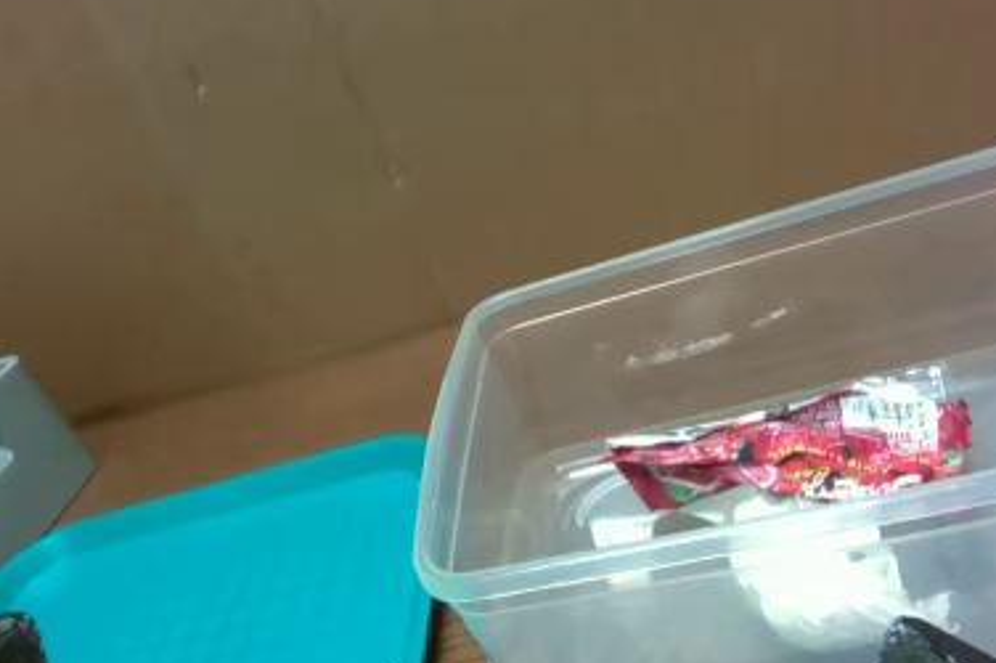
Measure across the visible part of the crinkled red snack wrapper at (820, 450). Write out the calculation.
Actual size ~ 12.6 cm
Edges: (636, 492), (967, 417)
Apparent size = sqrt((967 - 636)**2 + (492 - 417)**2) = 339 px
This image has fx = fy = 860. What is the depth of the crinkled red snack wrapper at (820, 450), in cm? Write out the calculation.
Depth = focal length * actual size / apparent size = 860 * 12.6 / 339 = 32.0 cm
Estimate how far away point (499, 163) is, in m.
0.59
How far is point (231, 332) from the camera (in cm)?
68.7
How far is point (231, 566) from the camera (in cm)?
47.0
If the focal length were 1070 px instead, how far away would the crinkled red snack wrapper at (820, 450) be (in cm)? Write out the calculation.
Depth = focal length * actual size / apparent size = 1070 * 12.6 / 339 = 39.8 cm
